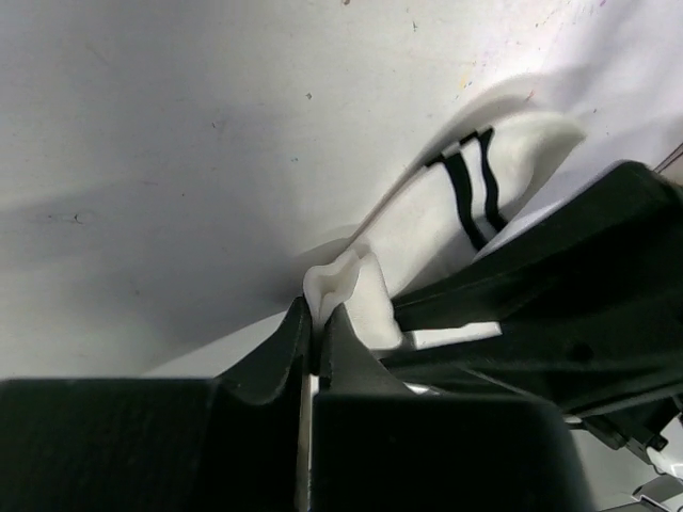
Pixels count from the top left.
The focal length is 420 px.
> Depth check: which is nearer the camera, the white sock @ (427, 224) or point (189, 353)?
Point (189, 353)
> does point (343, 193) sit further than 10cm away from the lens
Yes
